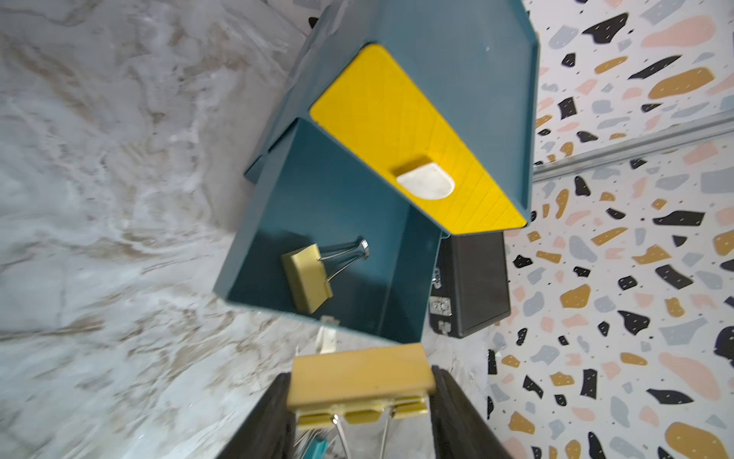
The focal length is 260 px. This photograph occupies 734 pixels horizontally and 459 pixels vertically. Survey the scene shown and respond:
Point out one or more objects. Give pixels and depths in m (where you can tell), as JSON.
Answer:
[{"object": "pale yellow binder clip", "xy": [359, 383], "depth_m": 0.080}, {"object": "open drawer", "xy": [337, 206]}]

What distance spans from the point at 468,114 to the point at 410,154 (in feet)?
0.135

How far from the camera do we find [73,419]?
195mm

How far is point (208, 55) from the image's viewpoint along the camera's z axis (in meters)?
0.275

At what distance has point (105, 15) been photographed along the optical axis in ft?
0.744

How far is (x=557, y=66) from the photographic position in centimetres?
41.3

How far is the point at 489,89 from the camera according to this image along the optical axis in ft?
0.598

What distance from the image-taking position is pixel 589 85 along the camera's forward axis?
43.9 centimetres

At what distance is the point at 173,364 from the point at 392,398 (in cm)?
24.9

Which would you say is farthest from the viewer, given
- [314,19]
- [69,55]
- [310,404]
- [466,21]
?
[314,19]

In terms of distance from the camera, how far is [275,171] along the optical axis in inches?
7.37

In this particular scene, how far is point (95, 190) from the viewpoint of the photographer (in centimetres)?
21.3

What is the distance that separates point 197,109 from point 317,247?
0.603 ft

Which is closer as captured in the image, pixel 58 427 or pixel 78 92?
pixel 58 427

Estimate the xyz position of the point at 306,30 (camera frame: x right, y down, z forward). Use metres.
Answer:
(-0.077, -0.270, 0.355)

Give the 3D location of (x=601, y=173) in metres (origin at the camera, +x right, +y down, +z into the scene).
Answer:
(0.539, -0.136, 0.576)

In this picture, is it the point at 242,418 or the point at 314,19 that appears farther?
the point at 314,19

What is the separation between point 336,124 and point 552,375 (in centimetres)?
68.5
